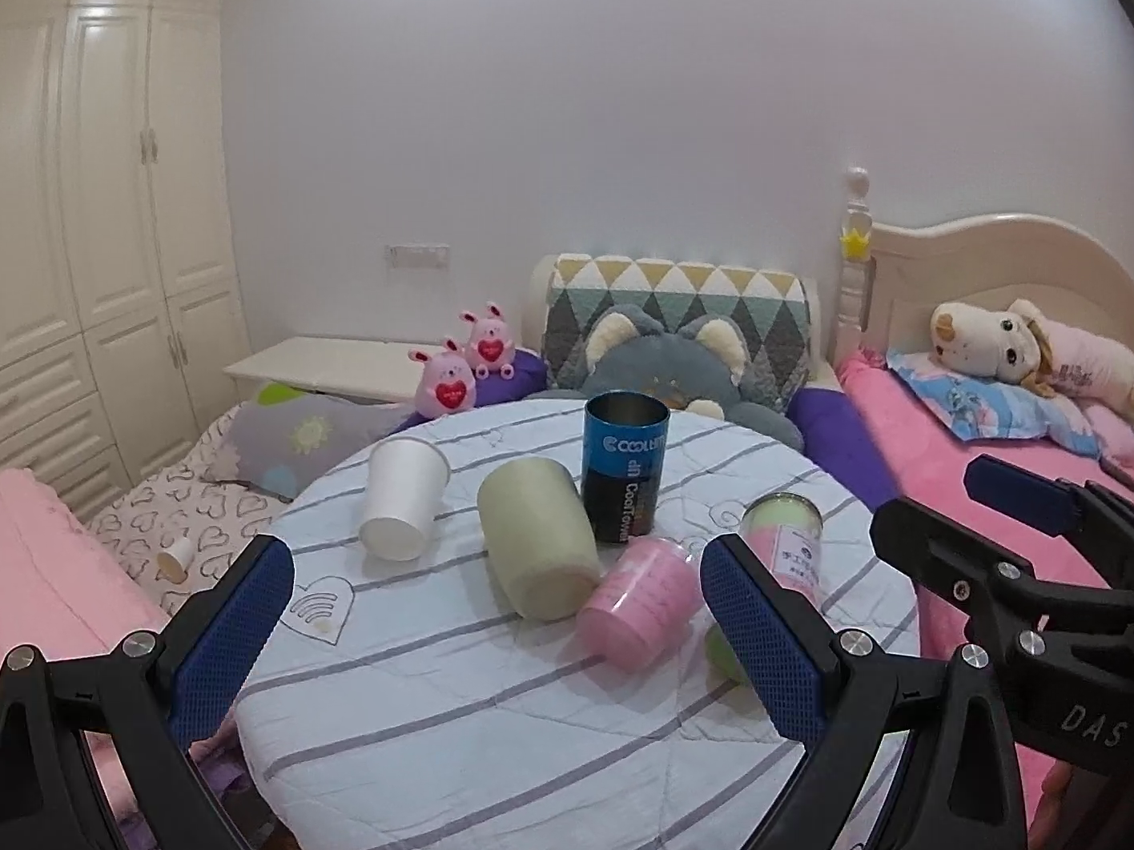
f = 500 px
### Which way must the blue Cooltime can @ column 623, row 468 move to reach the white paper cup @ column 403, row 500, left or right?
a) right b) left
b) left

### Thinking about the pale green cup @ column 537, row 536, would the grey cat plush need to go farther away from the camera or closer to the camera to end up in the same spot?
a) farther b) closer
b) closer

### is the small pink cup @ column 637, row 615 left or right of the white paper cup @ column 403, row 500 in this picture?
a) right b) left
a) right

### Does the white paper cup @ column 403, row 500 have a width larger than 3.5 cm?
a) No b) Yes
b) Yes

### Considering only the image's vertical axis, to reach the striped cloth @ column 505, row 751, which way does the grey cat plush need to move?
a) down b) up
a) down

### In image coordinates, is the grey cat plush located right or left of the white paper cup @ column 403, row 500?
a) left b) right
b) right

